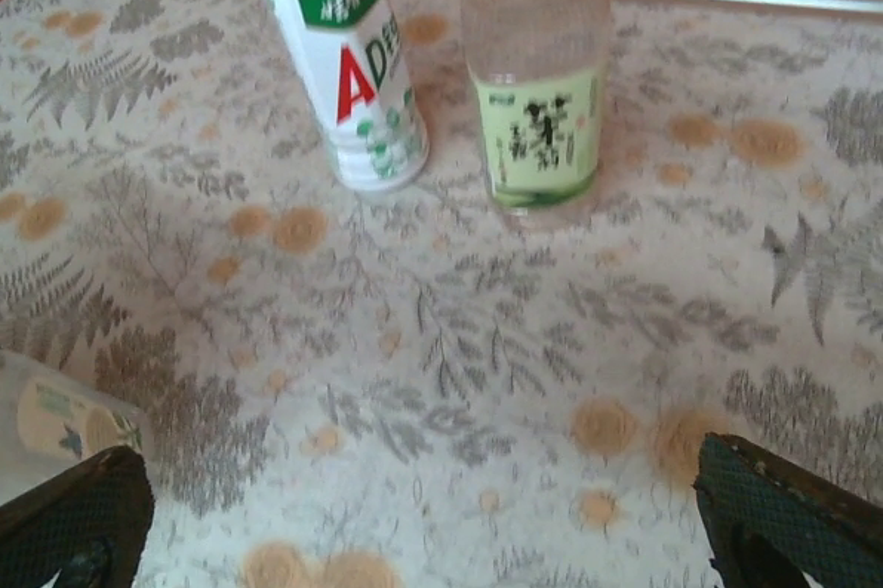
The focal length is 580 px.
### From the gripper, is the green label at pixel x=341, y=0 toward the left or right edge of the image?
left

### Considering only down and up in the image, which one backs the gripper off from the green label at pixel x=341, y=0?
down

